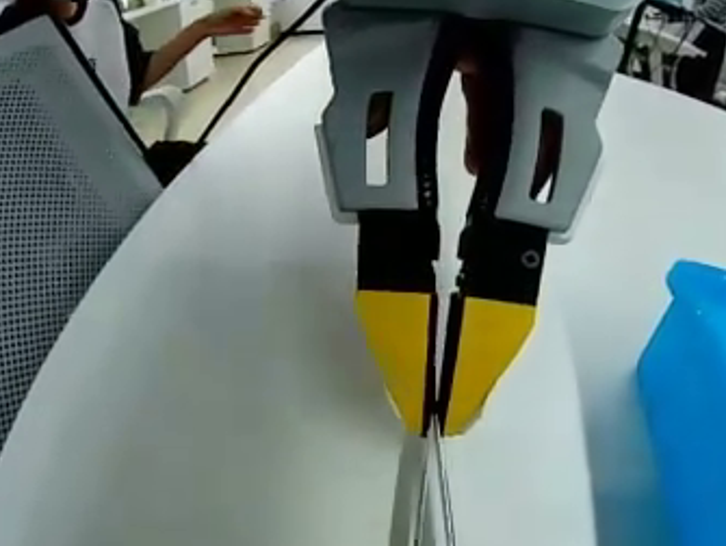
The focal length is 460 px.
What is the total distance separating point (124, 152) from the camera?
0.873ft

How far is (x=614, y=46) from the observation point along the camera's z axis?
0.344 feet

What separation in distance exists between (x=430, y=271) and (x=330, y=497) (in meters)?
0.075

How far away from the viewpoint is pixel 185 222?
0.254 metres

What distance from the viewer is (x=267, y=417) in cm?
15.4

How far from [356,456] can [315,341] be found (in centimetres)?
5.3

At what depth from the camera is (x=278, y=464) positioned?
139 mm

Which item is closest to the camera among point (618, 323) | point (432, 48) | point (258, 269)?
point (432, 48)

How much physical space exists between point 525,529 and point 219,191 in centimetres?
25.0

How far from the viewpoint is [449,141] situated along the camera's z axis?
0.325 m

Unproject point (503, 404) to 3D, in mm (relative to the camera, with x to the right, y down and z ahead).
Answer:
(50, 46, 154)

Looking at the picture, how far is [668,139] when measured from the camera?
15.28 inches

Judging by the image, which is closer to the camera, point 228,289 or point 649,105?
point 228,289

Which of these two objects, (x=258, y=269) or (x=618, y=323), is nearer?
(x=618, y=323)

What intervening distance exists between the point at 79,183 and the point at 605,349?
30.0 centimetres

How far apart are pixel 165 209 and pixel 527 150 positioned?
225 millimetres

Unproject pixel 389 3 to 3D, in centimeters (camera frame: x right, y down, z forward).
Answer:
(0.4, -7.3, 10.8)

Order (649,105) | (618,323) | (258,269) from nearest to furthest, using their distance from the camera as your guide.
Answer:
(618,323), (258,269), (649,105)

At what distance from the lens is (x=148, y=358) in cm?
17.7

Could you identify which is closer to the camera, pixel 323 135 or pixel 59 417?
pixel 323 135

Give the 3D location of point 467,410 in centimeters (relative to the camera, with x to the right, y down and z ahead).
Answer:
(3.0, 4.0, 12.7)

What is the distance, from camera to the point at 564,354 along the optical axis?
171mm

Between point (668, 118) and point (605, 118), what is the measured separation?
139 millimetres
